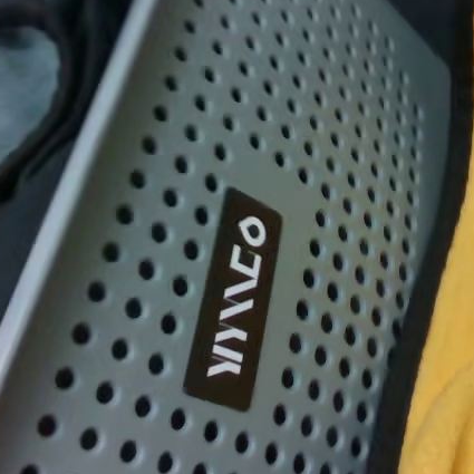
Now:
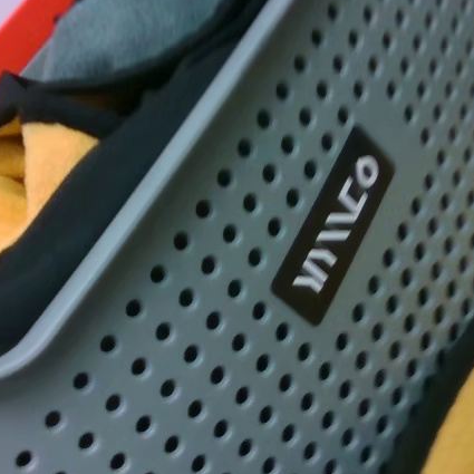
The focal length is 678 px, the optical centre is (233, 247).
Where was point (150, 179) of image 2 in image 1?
[9, 322]
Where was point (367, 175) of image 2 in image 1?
[254, 235]
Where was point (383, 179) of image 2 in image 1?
[272, 233]
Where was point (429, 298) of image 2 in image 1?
[358, 334]
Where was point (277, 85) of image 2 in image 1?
[130, 174]
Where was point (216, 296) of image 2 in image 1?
[124, 423]
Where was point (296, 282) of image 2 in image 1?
[210, 373]
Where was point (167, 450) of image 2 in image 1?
out of view
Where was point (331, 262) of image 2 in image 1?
[243, 337]
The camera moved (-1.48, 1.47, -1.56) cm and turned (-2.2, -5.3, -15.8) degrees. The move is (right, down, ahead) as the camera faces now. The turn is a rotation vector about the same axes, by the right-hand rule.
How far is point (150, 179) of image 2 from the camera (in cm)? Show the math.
Match in image 1: (9, 322)
Lens distortion: small
Corrected for the turn = (9, 322) rotated by (2.2, 5.3, 15.8) degrees = (68, 241)
Shift in x = 68 - 150 = -82 px
Pixels from centre = 68 - 233 = -165 px
Depth = (focal length × move right - pixels from centre × move ahead) / shift = (678 × (-1.48) - (-165) × (-1.56)) / (-82) = (-1003.44 - 257.4) / (-82) = -1260.84 / (-82) = 15.4 cm
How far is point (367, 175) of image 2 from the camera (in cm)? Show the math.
Match in image 1: (254, 235)
Lens distortion: small
Corrected for the turn = (254, 235) rotated by (2.2, 5.3, 15.8) degrees = (323, 224)
Shift in y = 224 - 175 = 49 px
Pixels from centre = 224 - 247 = -23 px
Depth = (focal length × move down - pixels from centre × move ahead) / shift = (678 × 1.47 - (-23) × (-1.56)) / 49 = (996.66 - 35.88) / 49 = 960.78 / 49 = 19.6 cm
